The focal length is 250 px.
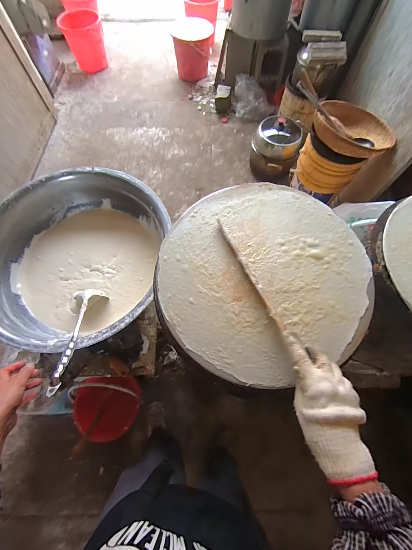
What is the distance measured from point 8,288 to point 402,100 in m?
1.612

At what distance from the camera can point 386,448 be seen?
0.990 m

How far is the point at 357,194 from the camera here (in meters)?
1.289

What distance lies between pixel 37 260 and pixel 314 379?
83.4cm

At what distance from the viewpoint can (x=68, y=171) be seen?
2.495 feet

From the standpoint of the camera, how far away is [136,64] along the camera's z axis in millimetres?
1974

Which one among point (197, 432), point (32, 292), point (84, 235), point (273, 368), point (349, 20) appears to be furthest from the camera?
point (349, 20)

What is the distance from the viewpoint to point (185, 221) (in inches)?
19.78

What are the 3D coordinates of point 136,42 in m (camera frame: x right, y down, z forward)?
(-0.576, -1.936, 2.044)

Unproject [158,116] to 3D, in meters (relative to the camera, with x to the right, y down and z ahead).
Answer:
(-0.343, -1.155, 1.787)

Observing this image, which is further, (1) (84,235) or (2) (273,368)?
(1) (84,235)

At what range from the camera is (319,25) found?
4.670 feet

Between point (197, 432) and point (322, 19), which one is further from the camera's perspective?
point (322, 19)

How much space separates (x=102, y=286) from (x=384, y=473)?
4.277ft

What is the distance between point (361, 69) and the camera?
1.345 meters

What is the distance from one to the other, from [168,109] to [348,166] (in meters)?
1.360

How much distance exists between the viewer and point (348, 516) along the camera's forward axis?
26.1 centimetres

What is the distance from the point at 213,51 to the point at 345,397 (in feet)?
8.379

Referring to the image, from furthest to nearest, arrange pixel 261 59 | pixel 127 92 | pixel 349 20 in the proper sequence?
pixel 127 92 → pixel 261 59 → pixel 349 20

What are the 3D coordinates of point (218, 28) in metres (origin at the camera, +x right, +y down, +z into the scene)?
(0.100, -2.005, 2.004)

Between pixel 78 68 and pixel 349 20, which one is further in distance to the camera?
pixel 78 68

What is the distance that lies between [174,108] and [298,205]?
174.6cm

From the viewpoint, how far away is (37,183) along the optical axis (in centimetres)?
75.1
